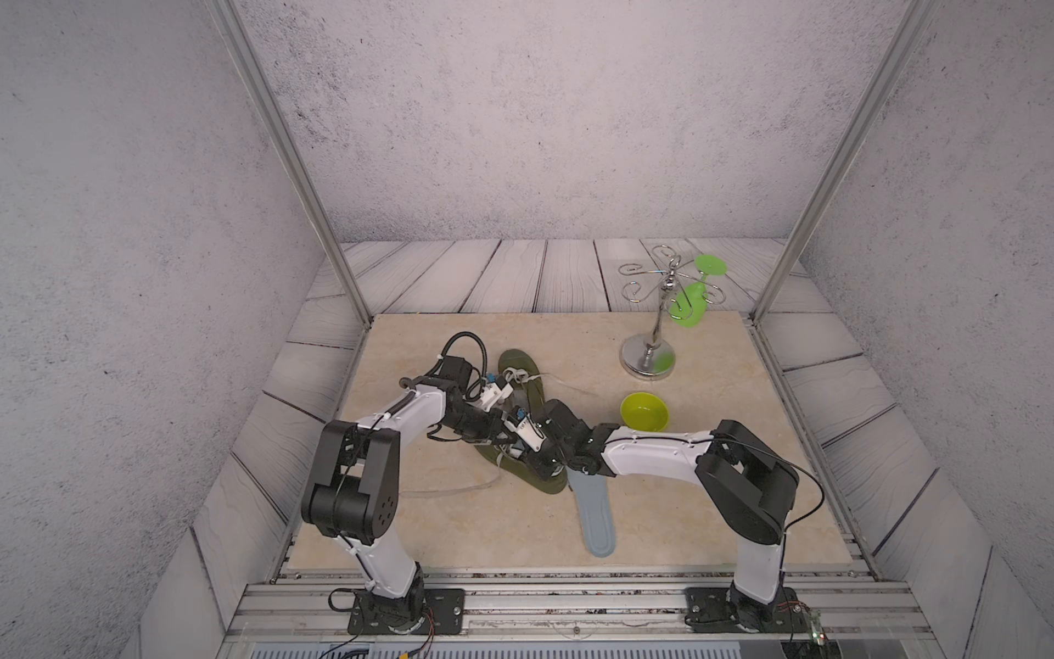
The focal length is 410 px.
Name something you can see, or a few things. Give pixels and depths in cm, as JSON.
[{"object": "grey-blue insole", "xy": [592, 492], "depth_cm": 89.0}, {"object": "green plastic wine glass", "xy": [693, 308], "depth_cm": 102.5}, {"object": "aluminium base rail", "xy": [848, 611], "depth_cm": 75.9}, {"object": "lime green bowl", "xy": [646, 412], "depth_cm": 98.7}, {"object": "chrome cup holder stand", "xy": [648, 357], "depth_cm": 112.0}]
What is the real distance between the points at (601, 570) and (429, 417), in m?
0.47
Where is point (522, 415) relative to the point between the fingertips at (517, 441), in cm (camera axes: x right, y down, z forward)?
1.4, -6.8, -8.2
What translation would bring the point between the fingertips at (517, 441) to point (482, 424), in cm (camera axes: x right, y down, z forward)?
-6.6, -5.0, -7.3
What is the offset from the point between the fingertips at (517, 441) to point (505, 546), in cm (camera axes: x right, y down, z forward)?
-2.1, 19.7, -5.7
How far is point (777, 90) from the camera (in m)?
0.82
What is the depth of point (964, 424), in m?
0.67
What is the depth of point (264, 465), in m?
0.82
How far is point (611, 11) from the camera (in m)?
0.73
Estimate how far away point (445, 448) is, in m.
0.97
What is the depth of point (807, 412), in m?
1.06
